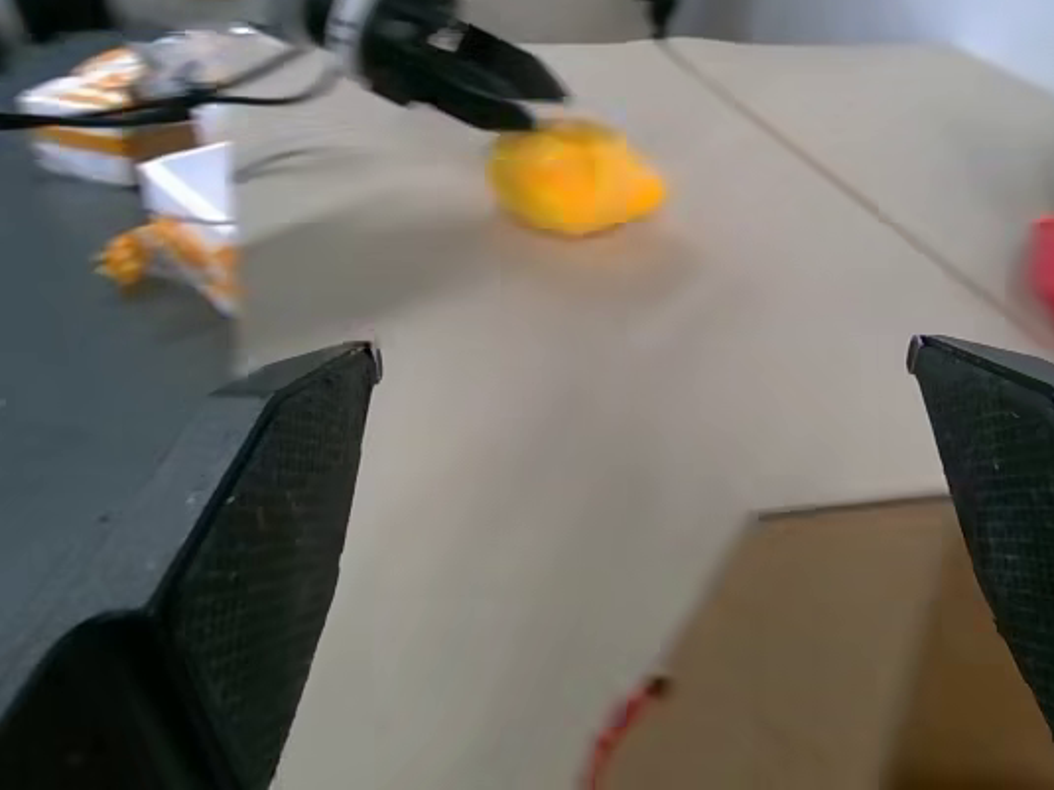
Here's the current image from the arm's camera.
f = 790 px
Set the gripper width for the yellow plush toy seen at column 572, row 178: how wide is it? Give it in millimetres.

88 millimetres

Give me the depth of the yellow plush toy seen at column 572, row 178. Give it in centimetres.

43.4 centimetres

